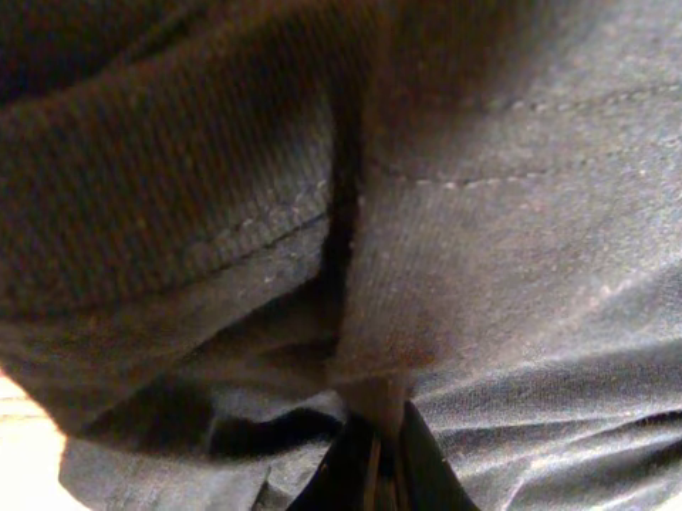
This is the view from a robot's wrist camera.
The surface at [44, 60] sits 7 centimeters from the camera.
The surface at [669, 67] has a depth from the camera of 6 centimeters.
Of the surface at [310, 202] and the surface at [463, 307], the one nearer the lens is the surface at [310, 202].
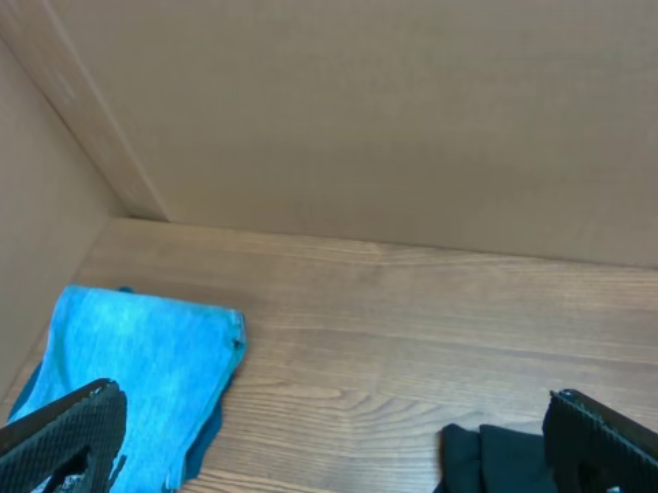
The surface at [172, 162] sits 67 centimeters from the camera.
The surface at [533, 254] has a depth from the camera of 70 centimeters.
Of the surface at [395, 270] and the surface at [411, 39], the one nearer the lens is the surface at [411, 39].
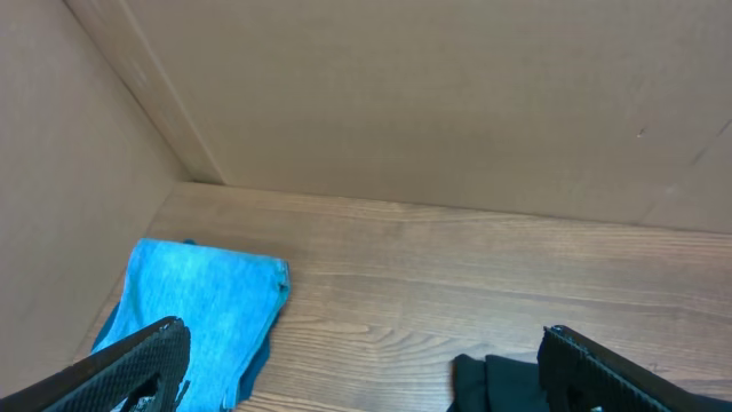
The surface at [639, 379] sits 6 centimeters from the camera.
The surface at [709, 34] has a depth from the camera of 41 centimeters.
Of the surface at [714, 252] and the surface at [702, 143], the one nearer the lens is the surface at [702, 143].
